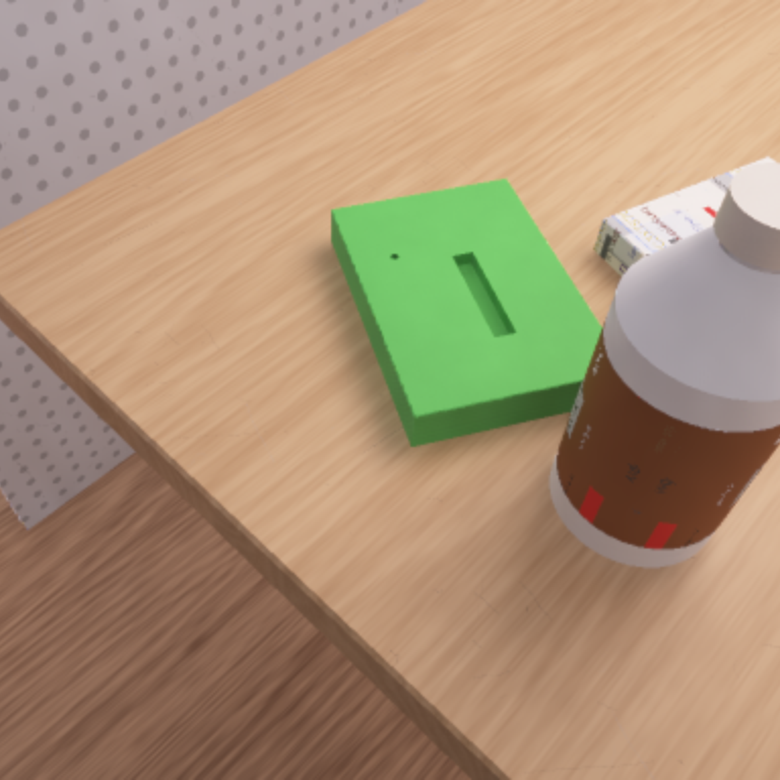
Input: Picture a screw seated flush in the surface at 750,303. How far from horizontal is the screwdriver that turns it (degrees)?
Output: Approx. 34°
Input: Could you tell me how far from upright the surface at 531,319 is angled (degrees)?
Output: Approx. 90°
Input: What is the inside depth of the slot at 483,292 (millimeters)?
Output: Approx. 7 millimeters
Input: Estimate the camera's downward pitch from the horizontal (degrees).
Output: Approx. 51°
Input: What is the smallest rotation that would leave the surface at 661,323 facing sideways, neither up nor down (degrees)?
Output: Approx. 34°
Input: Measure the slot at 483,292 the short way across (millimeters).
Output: Approx. 11 millimeters
